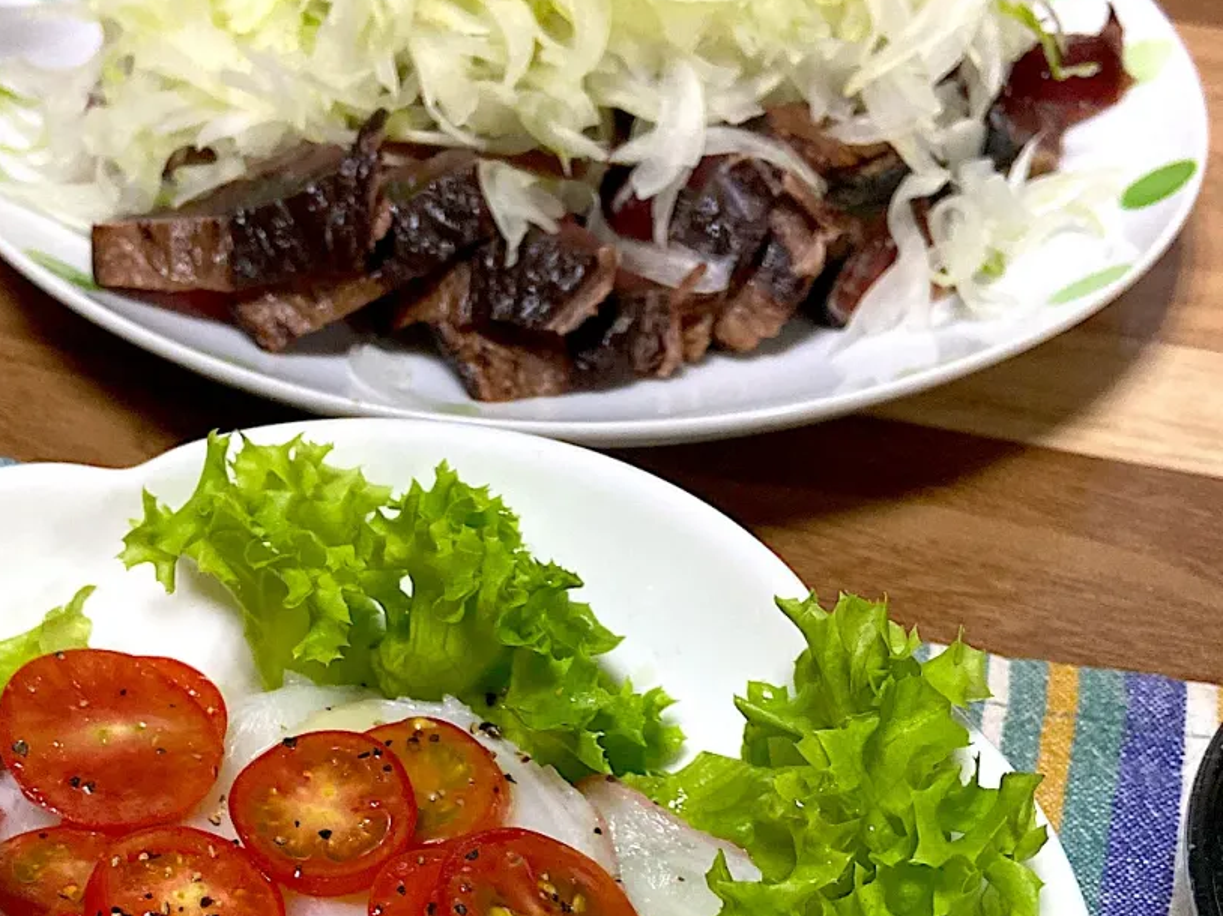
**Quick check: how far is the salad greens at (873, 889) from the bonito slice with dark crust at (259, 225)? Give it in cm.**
16.8 centimeters

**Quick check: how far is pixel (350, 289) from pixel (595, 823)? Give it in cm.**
12.8 centimeters

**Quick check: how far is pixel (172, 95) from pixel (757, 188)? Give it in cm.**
9.6 centimeters

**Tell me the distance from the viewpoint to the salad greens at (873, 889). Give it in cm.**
27.5 centimeters

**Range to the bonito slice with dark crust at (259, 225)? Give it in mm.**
391 millimeters

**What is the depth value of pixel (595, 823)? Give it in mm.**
300 millimeters

